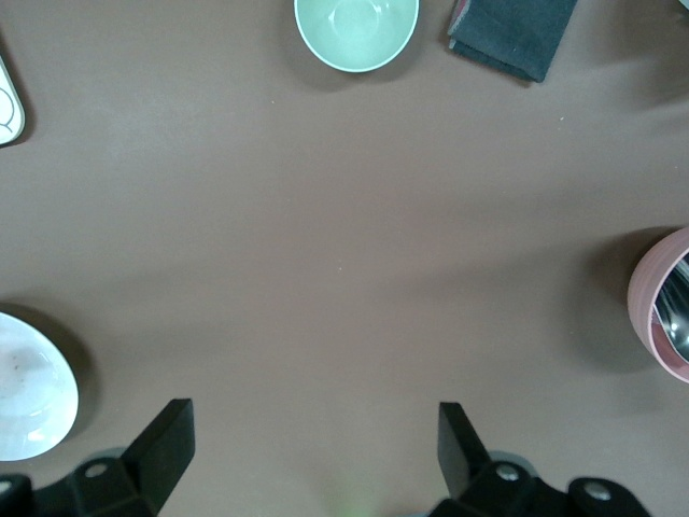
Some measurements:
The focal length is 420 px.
- camera depth of the spot at pixel (360, 488): 61.6 centimeters
- the spot at pixel (60, 358) distance from lens: 53.0 centimeters
- the spot at pixel (419, 329) depth estimate: 54.7 centimeters
- depth order the spot at pixel (254, 457) vs the spot at pixel (382, 135) - farther: the spot at pixel (254, 457)
- depth of the spot at pixel (55, 414): 55.7 centimeters
